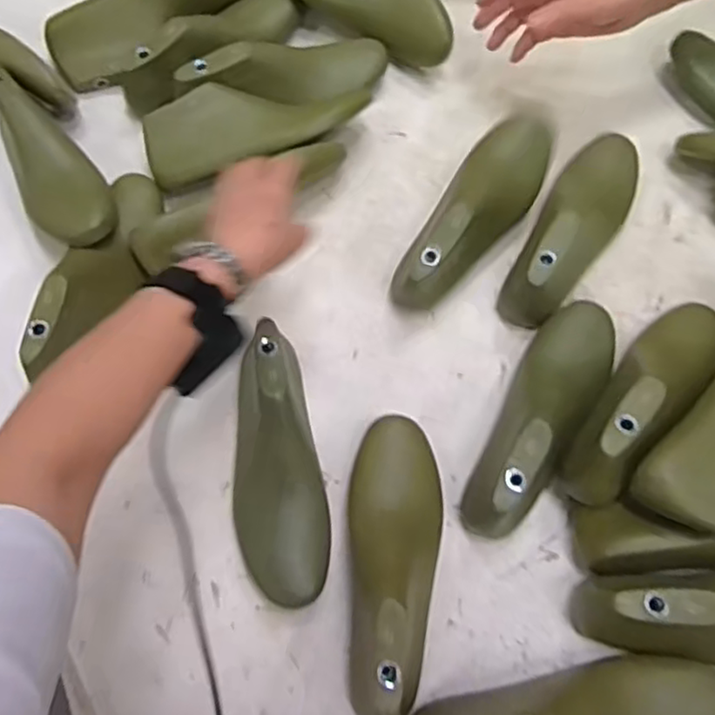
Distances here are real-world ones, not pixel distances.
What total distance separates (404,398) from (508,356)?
109mm

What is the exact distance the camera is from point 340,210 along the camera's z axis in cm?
69.7

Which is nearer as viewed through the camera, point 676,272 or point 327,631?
point 327,631

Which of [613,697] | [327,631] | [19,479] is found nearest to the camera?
[19,479]

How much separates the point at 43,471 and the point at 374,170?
48.8 centimetres

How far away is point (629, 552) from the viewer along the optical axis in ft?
1.740

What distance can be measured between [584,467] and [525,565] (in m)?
0.098

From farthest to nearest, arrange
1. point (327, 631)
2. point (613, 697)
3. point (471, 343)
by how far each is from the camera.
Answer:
point (471, 343)
point (327, 631)
point (613, 697)

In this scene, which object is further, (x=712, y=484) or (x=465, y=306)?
(x=465, y=306)

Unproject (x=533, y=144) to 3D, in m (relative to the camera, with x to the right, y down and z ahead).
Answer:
(0.171, -0.209, 0.659)

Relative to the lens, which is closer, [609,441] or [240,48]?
[609,441]

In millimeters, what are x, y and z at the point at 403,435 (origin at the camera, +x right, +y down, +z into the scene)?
(39, 66, 574)

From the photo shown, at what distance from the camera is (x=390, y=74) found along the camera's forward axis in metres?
0.756

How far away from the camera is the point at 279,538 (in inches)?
20.92

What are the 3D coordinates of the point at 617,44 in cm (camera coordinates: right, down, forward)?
(29.5, -35.7, 77.0)

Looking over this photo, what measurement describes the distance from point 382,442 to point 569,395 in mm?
163

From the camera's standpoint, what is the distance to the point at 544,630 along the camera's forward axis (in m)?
0.551

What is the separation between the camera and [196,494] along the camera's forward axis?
0.579 m

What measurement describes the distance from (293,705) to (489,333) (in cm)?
36.5

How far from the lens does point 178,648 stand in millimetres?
532

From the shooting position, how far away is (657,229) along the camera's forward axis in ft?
2.296

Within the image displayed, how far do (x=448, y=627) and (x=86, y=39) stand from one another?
2.314 ft

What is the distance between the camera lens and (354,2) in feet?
2.336
